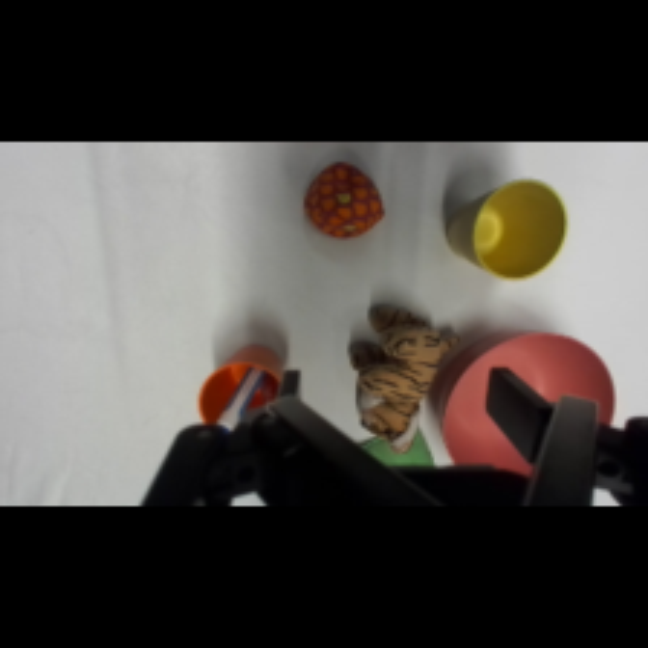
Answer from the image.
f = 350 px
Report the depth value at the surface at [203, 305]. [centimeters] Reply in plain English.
The estimated depth of the surface at [203, 305] from the camera is 36.1 cm.
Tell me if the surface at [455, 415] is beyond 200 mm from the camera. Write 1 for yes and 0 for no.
1
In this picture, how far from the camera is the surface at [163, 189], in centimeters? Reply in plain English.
From the lens, the surface at [163, 189] is about 33.2 cm away.
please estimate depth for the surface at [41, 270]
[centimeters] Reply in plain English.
The surface at [41, 270] lies at roughly 34.2 cm from the camera.
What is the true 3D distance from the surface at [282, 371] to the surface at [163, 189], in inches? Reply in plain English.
The surface at [282, 371] and the surface at [163, 189] sit about 8.2 in from each other.
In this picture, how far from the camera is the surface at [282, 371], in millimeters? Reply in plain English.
From the lens, the surface at [282, 371] is about 339 mm away.
